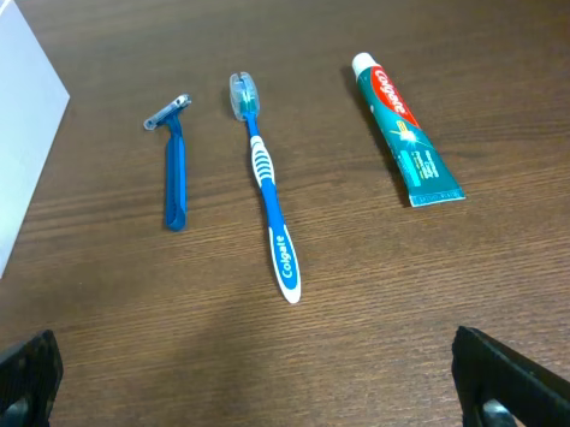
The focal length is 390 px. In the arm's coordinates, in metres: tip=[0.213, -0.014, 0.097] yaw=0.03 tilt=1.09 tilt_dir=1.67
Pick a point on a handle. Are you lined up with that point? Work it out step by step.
Handle: at (280, 242)
Where the gripper would land if lowered straight down: below the image
Error right in the image ≈ 0.007 m
Error up in the image ≈ 0.097 m
Image right, in the arm's axes = (cos(yaw), sin(yaw)) = (cos(0.03), sin(0.03)) = (1.000, 0.030)
Image up, in the arm's axes = (-sin(yaw), cos(yaw)) = (-0.030, 1.000)
Move = error right × image right + error up × image up = 0.007 × (1.000, 0.030) + 0.097 × (-0.030, 1.000) = (0.004, 0.097) m
Target = tip + move = (0.213, -0.014) + (0.004, 0.097) = (0.217, 0.083) m
Length of the move = √(0.004² + 0.097²) = 0.097 m
Lined up (within 0.02 m)? 0.097 ≥ 0.02, so no
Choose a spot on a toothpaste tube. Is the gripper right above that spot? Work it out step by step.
Toothpaste tube: at (431, 182)
Where the gripper would land if lowered straight down: below the image
Error right in the image ≈ 0.103 m
Error up in the image ≈ 0.133 m
Image right, in the arm's axes = (cos(yaw), sin(yaw)) = (cos(0.03), sin(0.03)) = (1.000, 0.030)
Image up, in the arm's axes = (-sin(yaw), cos(yaw)) = (-0.030, 1.000)
Move = error right × image right + error up × image up = 0.103 × (1.000, 0.030) + 0.133 × (-0.030, 1.000) = (0.099, 0.136) m
Target = tip + move = (0.213, -0.014) + (0.099, 0.136) = (0.312, 0.122) m
Length of the move = √(0.099² + 0.136²) = 0.168 m
Lined up (within 0.02 m)? 0.168 ≥ 0.02, so no
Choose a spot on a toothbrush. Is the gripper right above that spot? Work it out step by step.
Toothbrush: at (243, 90)
Where the gripper would land if lowered straight down: below the image
Error right in the image ≈ -0.016 m
Error up in the image ≈ 0.229 m
Image right, in the arm's axes = (cos(yaw), sin(yaw)) = (cos(0.03), sin(0.03)) = (1.000, 0.030)
Image up, in the arm's axes = (-sin(yaw), cos(yaw)) = (-0.030, 1.000)
Move = error right × image right + error up × image up = -0.016 × (1.000, 0.030) + 0.229 × (-0.030, 1.000) = (-0.023, 0.229) m
Target = tip + move = (0.213, -0.014) + (-0.023, 0.229) = (0.190, 0.215) m
Length of the move = √((-0.023)² + 0.229²) = 0.230 m
Lined up (within 0.02 m)? 0.230 ≥ 0.02, so no
